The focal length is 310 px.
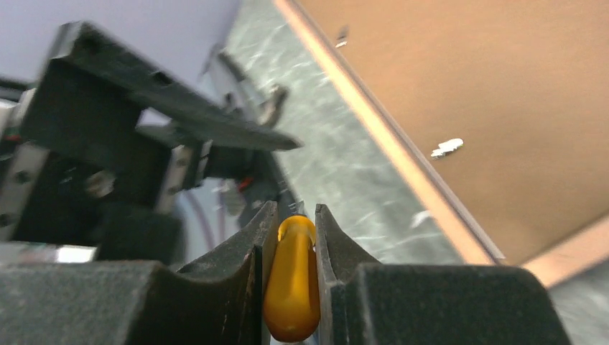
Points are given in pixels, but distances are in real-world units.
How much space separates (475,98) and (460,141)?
31 mm

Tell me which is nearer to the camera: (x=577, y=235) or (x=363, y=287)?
(x=363, y=287)

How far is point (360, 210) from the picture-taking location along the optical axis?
0.31 metres

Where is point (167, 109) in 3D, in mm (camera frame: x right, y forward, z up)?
(-76, 165, 33)

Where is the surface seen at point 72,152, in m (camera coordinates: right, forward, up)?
(-0.117, 0.152, 0.009)

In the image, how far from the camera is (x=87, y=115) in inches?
6.11

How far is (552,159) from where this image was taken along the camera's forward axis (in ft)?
0.60

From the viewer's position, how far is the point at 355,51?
319mm

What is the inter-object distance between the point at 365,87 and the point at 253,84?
24.3 cm

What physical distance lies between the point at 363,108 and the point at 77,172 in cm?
22.8

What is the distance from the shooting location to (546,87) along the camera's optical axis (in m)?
0.19

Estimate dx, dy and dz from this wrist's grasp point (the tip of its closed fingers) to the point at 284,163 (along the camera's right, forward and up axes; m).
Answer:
(-0.028, 0.262, 0.029)

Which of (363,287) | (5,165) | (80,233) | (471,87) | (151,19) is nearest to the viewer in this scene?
(363,287)

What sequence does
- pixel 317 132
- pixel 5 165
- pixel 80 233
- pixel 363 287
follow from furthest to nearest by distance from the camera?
1. pixel 317 132
2. pixel 80 233
3. pixel 5 165
4. pixel 363 287

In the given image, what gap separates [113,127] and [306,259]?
0.13 metres

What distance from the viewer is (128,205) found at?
179 mm

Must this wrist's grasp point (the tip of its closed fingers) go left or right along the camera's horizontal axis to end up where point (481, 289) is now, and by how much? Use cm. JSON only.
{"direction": "right", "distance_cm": 2.3}

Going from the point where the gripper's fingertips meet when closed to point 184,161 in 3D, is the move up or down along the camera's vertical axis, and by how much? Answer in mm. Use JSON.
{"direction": "up", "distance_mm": 25}

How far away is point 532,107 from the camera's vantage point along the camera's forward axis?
7.56 inches

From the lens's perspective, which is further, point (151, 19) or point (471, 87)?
point (151, 19)

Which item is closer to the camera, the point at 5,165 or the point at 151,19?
the point at 5,165

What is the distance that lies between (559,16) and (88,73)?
0.862ft

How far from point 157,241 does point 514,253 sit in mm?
223

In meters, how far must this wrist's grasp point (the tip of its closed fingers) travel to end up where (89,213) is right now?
0.12

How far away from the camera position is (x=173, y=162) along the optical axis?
0.21 metres

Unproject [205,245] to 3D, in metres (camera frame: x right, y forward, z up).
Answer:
(-0.196, 0.584, -0.140)

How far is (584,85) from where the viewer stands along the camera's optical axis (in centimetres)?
17.4
